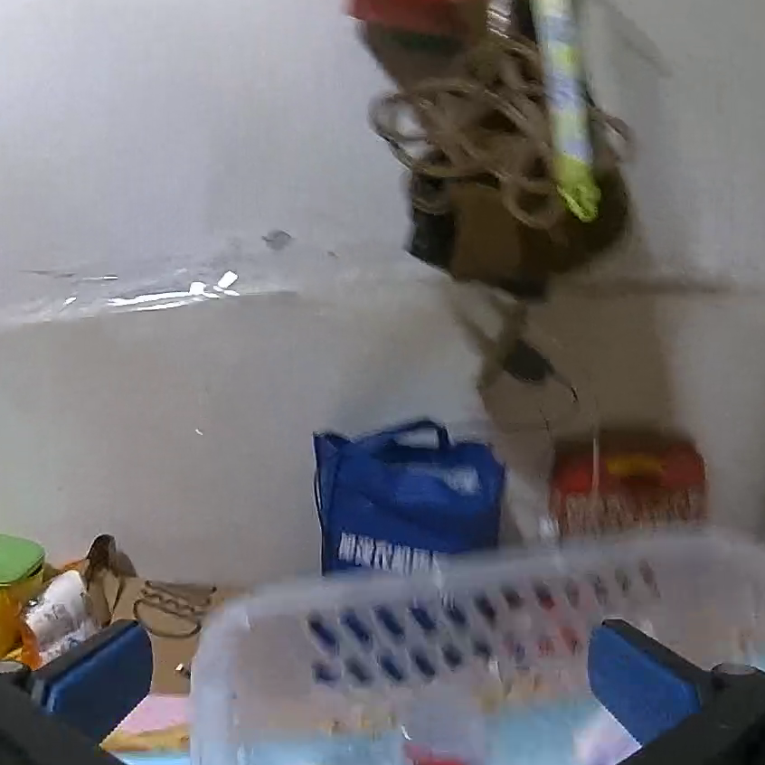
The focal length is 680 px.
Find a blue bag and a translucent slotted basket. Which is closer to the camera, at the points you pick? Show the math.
Blue bag: pixel (401, 502), depth ≈ 87.9 cm
Translucent slotted basket: pixel (301, 657), depth ≈ 30.4 cm
Depths: 30.4 < 87.9
Closer to the camera: translucent slotted basket
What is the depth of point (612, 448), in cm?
103.6
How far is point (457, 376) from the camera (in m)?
0.987
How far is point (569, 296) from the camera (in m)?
0.963
